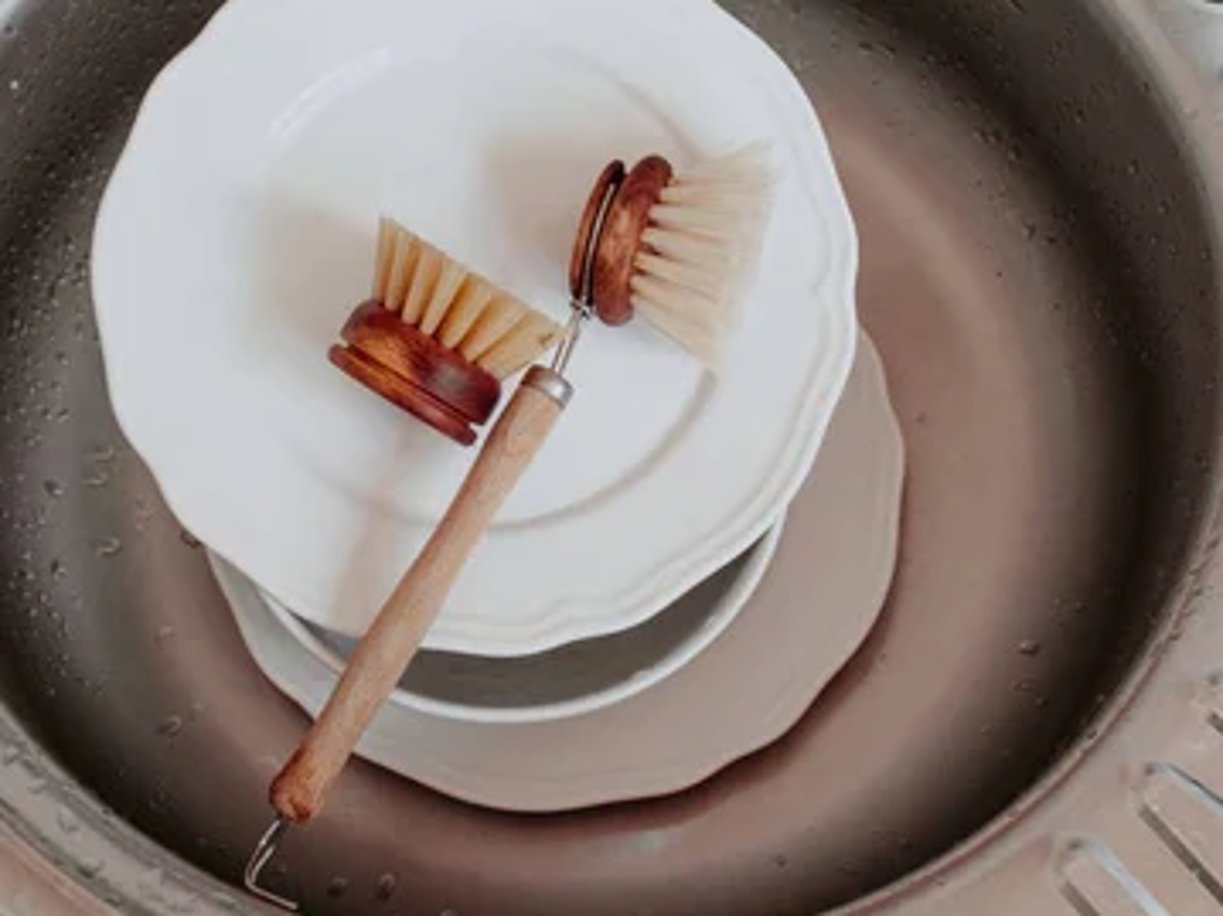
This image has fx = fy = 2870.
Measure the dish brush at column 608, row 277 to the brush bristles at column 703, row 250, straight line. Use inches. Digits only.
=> 1.2
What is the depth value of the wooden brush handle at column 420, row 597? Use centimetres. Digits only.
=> 84.9
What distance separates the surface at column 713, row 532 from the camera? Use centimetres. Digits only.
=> 89.9
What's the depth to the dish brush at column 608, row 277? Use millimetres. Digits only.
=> 907
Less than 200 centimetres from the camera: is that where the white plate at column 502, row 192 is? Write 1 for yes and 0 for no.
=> 1
